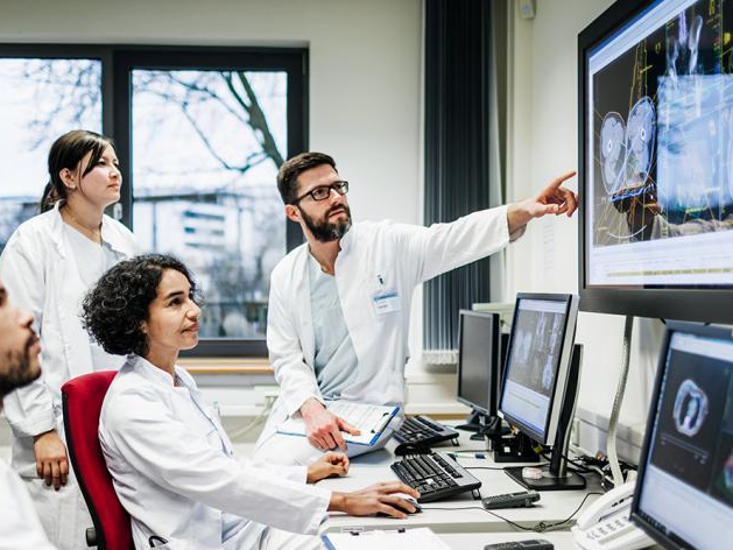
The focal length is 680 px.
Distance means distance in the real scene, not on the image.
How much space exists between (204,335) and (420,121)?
1.47 meters

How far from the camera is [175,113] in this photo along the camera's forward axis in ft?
10.8

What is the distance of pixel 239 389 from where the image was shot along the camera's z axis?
3110 millimetres

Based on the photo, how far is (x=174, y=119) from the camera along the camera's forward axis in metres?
3.31

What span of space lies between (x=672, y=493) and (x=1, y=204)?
10.5ft

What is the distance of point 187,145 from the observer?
330cm

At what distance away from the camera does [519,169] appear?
2909mm

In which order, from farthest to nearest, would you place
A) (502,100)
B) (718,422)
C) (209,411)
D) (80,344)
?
1. (502,100)
2. (80,344)
3. (209,411)
4. (718,422)

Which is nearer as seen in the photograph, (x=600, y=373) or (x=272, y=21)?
(x=600, y=373)

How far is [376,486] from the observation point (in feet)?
4.58

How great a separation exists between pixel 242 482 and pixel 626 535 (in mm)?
728

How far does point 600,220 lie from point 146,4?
7.88ft

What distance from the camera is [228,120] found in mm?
3331

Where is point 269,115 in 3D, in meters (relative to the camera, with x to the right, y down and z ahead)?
(-0.48, -0.79, 3.35)

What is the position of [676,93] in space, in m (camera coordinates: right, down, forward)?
(0.62, -0.36, 1.37)

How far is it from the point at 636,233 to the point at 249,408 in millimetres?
2010

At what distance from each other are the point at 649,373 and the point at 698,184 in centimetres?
67

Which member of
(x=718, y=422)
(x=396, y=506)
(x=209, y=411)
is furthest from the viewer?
(x=209, y=411)

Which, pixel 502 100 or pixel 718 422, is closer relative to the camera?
pixel 718 422

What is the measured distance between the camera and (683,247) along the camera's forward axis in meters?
1.34

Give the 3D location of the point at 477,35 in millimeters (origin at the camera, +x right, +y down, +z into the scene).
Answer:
(494, -1074, 3051)

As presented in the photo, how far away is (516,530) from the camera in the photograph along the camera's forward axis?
132 cm

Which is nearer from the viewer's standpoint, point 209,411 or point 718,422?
point 718,422
